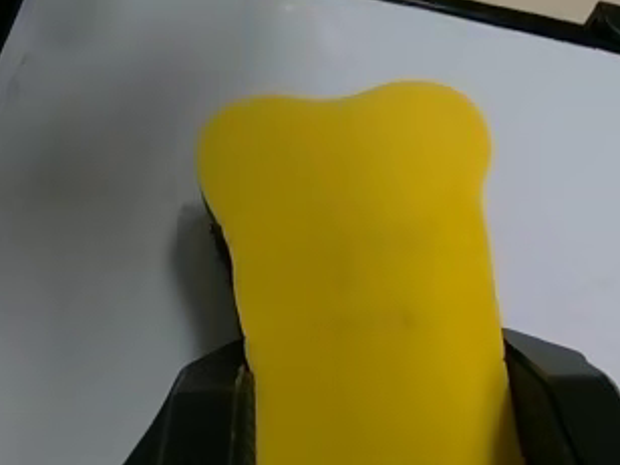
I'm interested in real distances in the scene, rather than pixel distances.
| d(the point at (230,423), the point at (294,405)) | 1.1cm |
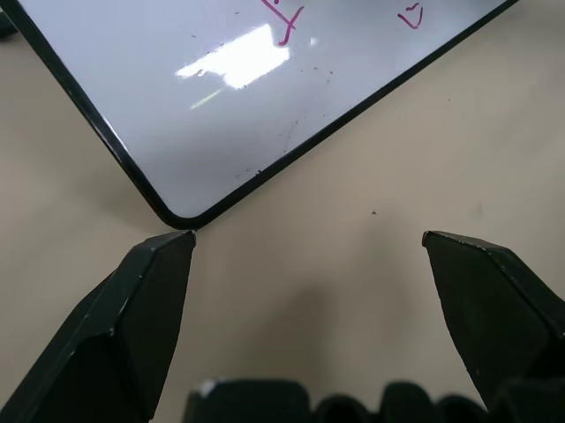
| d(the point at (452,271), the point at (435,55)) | 14.7cm |
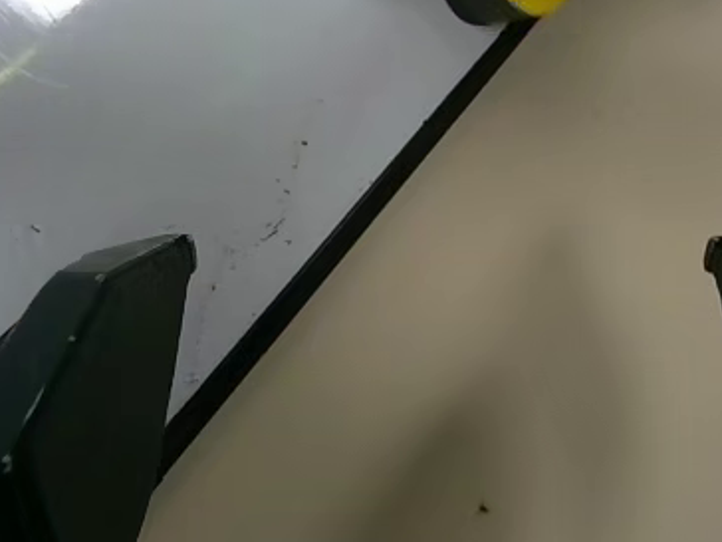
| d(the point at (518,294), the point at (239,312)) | 5.3cm |
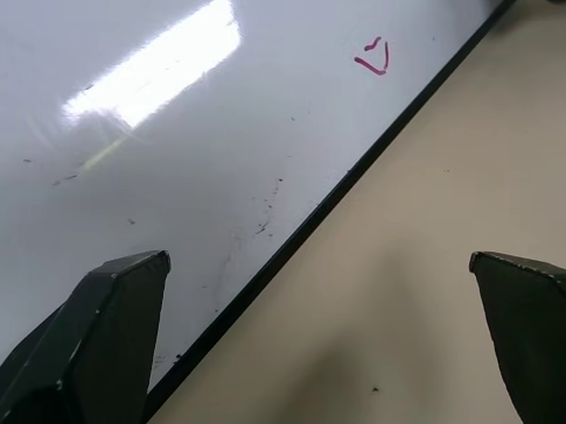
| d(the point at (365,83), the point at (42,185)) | 10.7cm |
